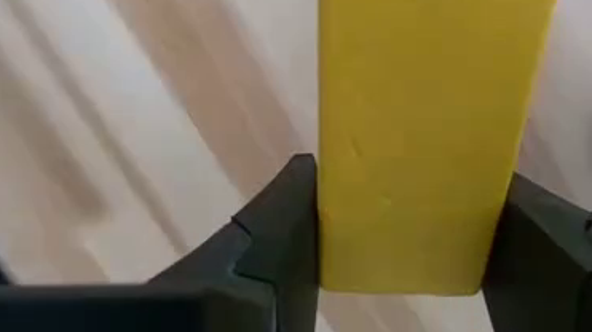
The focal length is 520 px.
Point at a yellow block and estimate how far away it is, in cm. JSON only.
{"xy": [428, 94], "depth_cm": 7.2}
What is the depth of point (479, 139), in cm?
7.5
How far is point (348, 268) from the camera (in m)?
0.090
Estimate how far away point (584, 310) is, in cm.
6.0
